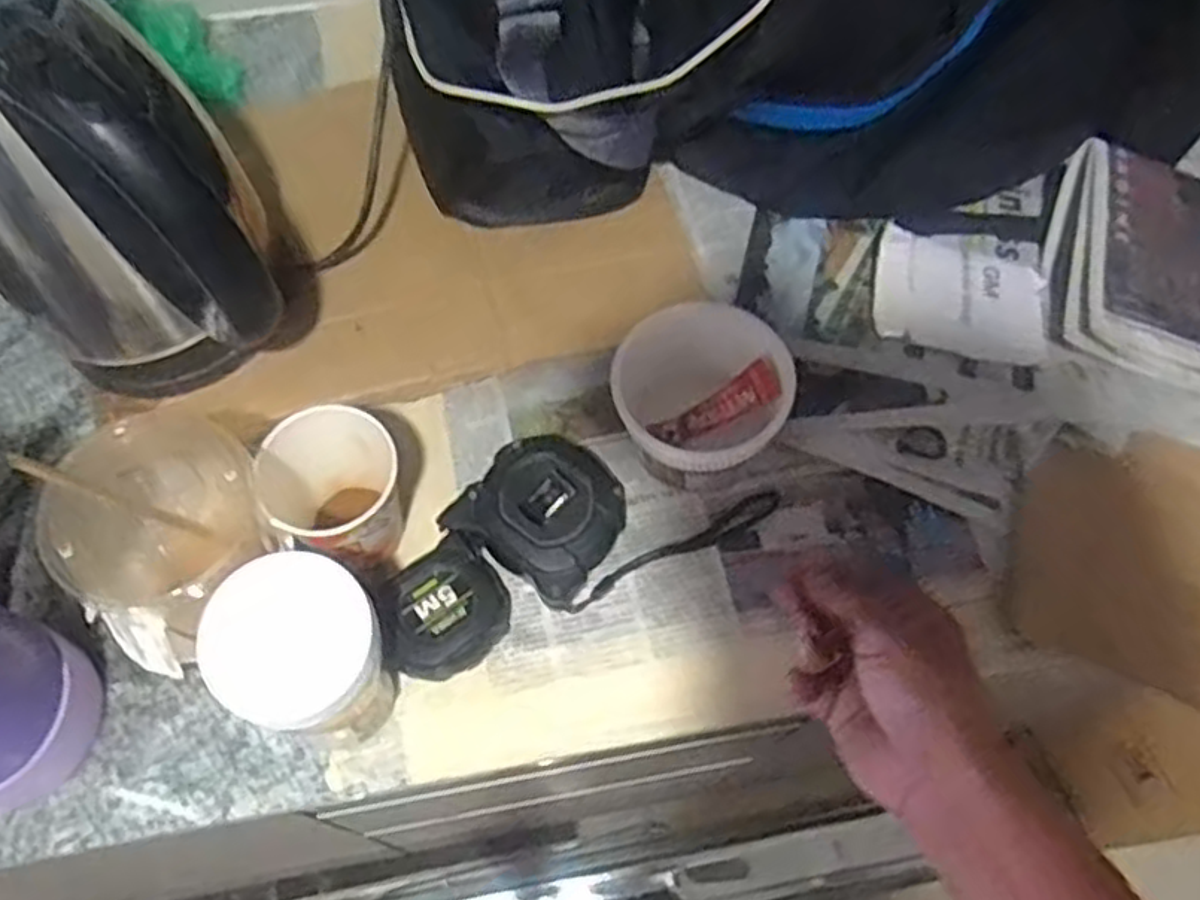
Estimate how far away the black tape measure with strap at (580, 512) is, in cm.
51.5
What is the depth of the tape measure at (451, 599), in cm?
50.6
